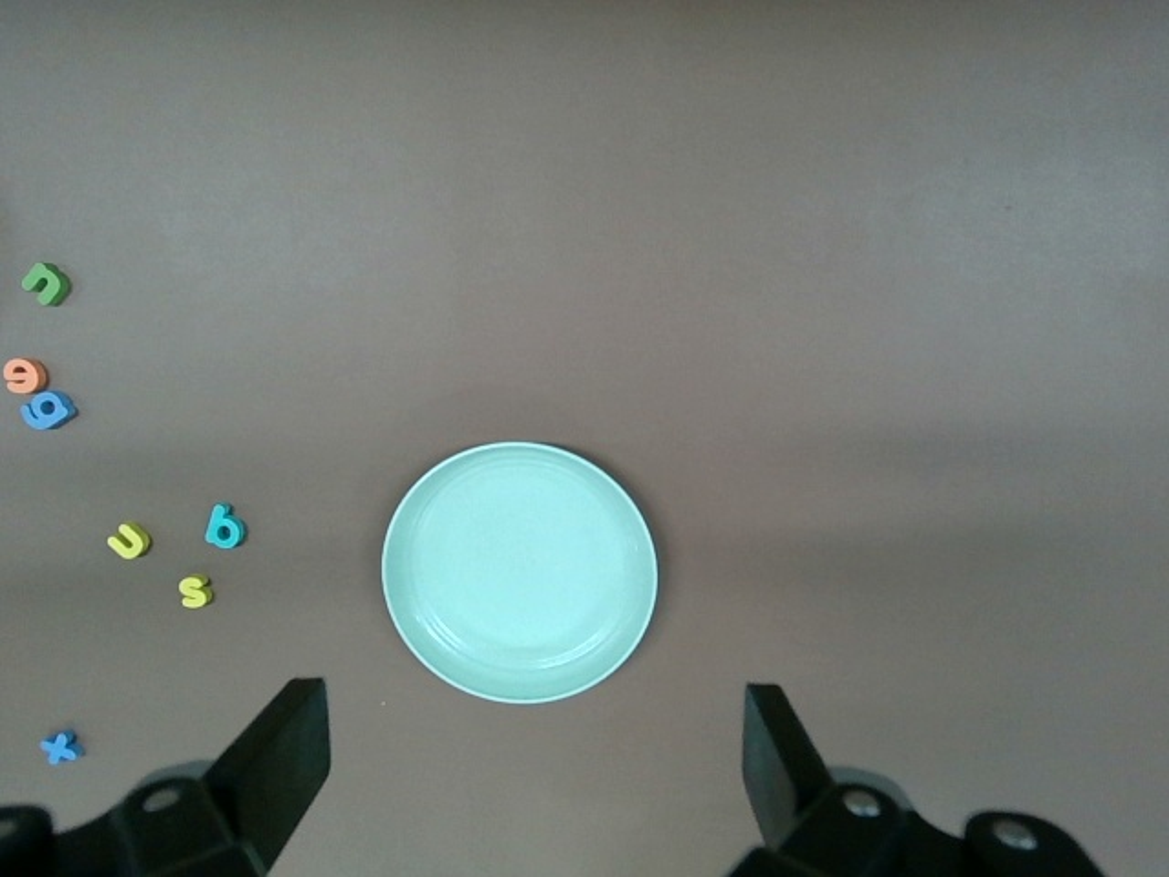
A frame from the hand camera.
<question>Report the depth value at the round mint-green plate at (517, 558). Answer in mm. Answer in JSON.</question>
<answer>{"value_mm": 524}</answer>
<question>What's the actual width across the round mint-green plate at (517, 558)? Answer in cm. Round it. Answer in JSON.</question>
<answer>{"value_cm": 20}</answer>
